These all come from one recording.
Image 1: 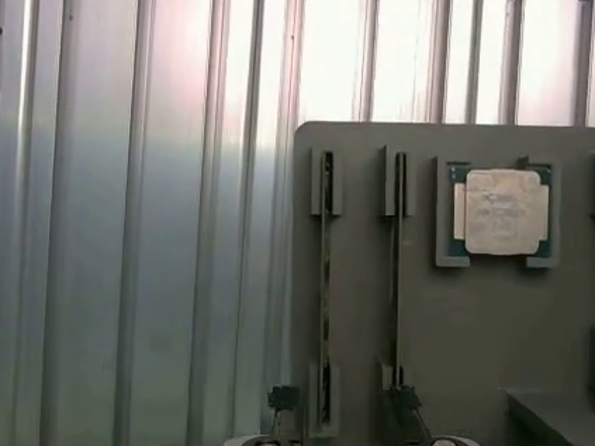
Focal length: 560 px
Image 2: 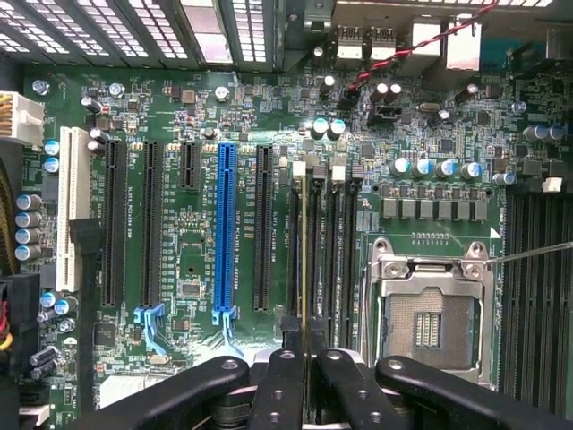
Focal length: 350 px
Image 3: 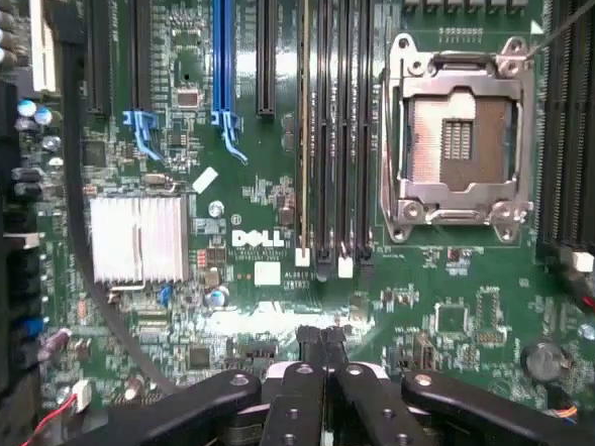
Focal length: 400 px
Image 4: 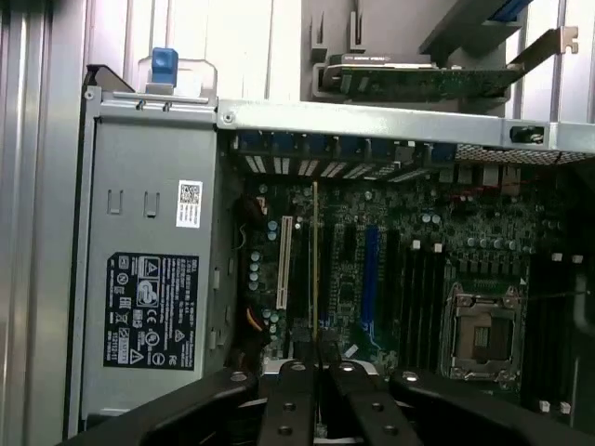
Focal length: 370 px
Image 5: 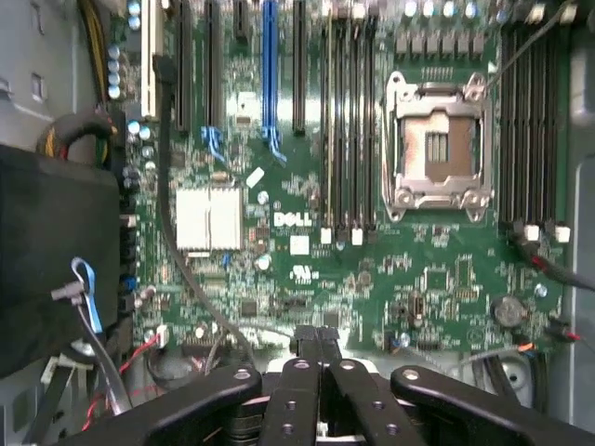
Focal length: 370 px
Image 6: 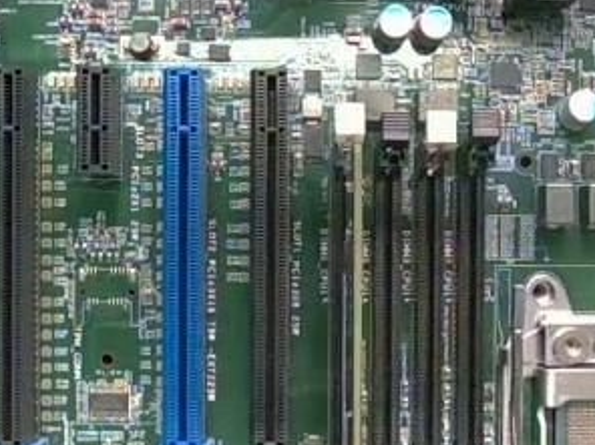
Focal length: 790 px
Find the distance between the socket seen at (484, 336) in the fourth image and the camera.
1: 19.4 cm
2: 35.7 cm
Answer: 2
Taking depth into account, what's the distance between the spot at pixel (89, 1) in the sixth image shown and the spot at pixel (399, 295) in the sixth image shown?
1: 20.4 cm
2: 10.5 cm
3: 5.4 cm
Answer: 2
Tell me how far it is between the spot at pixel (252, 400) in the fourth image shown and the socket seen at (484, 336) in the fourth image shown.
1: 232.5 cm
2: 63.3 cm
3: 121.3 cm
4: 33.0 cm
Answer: 4
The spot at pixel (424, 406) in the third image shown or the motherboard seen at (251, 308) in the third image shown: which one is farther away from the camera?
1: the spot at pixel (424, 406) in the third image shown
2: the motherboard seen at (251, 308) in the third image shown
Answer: 2
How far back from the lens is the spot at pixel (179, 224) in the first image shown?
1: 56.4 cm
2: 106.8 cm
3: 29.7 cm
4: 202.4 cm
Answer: 3
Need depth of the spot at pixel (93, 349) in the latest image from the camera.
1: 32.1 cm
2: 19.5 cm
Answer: 2
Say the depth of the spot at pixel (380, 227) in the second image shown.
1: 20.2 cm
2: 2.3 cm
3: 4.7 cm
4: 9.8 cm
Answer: 1
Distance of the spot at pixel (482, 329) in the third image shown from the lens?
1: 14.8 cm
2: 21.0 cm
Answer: 2
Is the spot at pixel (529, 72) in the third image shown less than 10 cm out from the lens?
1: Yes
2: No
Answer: 2
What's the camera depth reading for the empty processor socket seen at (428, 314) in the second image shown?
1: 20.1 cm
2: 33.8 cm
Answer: 1
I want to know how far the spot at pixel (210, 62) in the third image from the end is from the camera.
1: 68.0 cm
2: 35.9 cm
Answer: 2
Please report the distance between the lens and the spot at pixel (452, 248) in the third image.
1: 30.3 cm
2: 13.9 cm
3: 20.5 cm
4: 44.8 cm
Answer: 3
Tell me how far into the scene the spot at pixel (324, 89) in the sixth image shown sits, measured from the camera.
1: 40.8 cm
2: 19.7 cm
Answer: 2
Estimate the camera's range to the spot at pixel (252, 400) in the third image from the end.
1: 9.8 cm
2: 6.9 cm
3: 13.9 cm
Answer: 1
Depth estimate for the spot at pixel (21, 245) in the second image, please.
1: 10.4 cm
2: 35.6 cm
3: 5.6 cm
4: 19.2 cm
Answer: 4
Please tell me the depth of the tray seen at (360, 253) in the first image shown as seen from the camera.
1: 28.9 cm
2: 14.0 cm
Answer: 1
